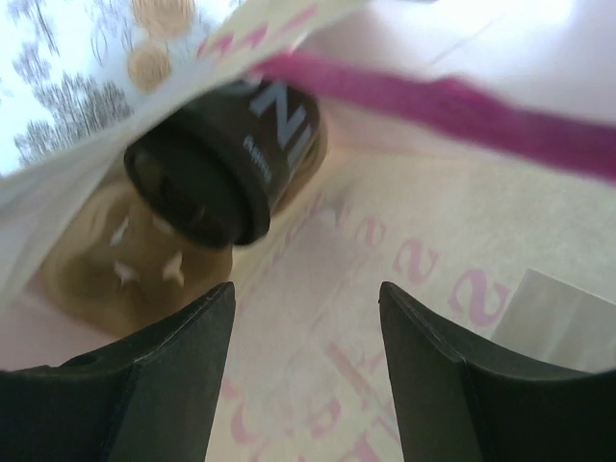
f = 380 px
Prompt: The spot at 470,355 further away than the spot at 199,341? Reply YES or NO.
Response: NO.

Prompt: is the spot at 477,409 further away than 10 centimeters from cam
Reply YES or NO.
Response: NO.

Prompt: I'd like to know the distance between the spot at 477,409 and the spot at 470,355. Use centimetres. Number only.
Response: 1.5

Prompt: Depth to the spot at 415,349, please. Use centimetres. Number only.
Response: 9.6

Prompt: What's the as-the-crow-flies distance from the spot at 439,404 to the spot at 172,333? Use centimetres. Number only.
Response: 6.1

